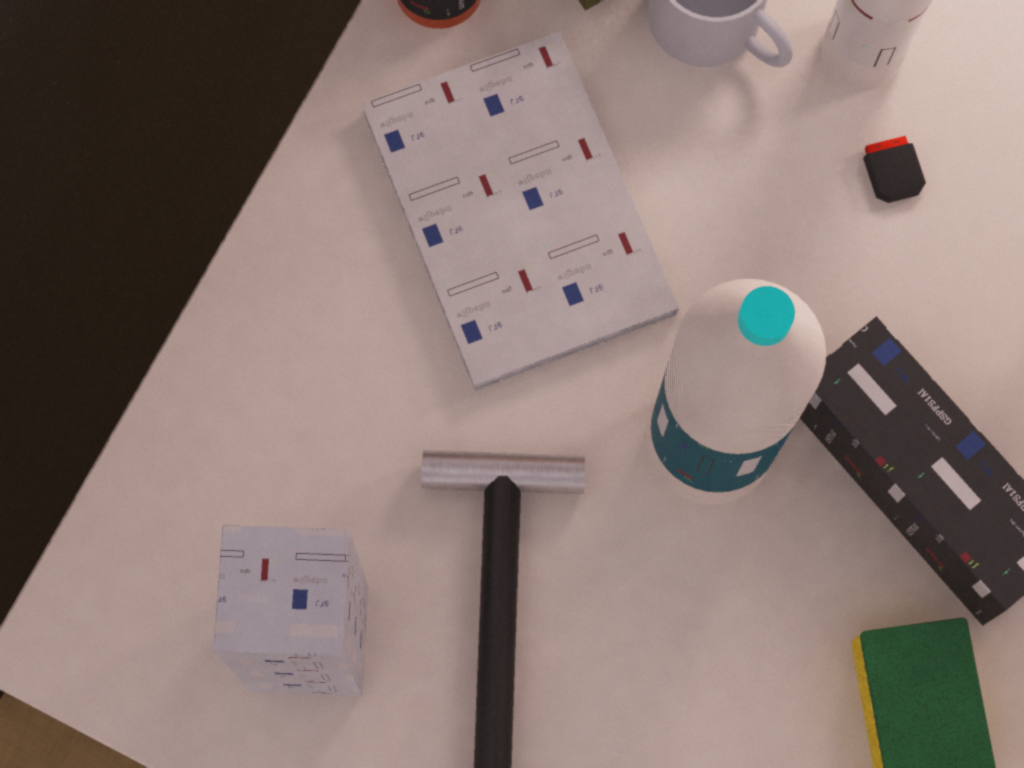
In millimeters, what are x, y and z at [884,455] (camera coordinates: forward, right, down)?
(1394, 244, 47)

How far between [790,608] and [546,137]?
1.217 feet

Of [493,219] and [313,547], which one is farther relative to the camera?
[493,219]

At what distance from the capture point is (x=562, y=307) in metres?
1.471

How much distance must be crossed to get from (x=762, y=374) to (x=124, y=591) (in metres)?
0.489

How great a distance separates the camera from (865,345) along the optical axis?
4.635 feet

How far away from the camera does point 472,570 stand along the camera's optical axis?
1.440 meters

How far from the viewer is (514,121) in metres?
1.506

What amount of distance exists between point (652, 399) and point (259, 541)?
1.146ft

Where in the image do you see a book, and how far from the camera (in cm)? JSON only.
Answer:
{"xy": [519, 210], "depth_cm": 148.9}

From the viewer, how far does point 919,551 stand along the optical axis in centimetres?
144.1

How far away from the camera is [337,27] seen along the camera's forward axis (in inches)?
82.14

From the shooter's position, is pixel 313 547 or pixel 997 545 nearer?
pixel 313 547

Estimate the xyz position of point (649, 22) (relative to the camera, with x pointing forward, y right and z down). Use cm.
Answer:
(153.9, 10.0, -26.2)

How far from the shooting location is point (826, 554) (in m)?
1.446

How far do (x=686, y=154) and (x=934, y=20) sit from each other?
21.1cm

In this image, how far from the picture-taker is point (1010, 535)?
1.381 meters

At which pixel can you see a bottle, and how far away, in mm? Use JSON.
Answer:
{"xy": [733, 389], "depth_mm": 1211}

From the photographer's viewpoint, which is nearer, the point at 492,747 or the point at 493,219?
the point at 492,747
